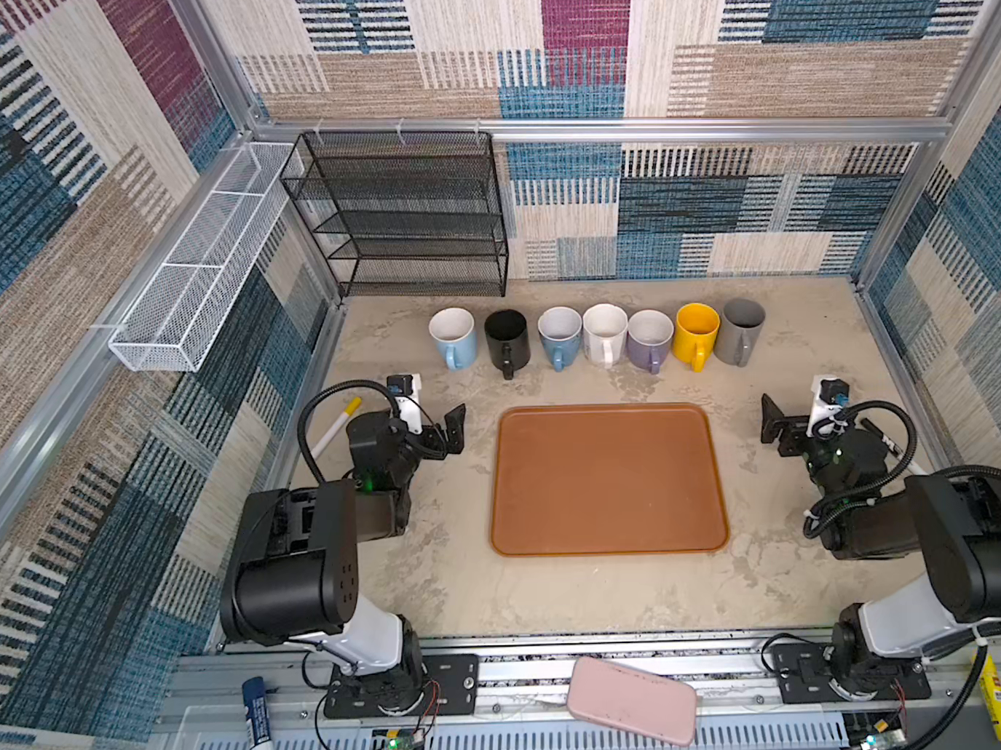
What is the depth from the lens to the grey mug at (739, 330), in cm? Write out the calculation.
Physical size ~ 13.4 cm
Opposite edges: (729, 364), (749, 297)
Size in the image = sqrt((749 - 729)**2 + (364 - 297)**2) = 70 px
Focal length ~ 550 px
Depth = focal length * physical size / size in the image = 550 * 13.4 / 70 = 105.3 cm
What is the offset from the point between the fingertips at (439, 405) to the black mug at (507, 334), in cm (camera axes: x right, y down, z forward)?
10.6, -12.3, 7.8
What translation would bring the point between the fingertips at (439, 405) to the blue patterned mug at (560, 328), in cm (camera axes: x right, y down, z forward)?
20.3, -13.4, 11.5
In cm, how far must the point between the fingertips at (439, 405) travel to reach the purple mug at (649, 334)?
42.8
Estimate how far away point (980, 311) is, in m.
0.917
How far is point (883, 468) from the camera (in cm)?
69.3
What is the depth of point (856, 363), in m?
1.096
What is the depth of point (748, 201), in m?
1.125
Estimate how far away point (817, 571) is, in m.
0.845
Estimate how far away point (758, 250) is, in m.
1.221
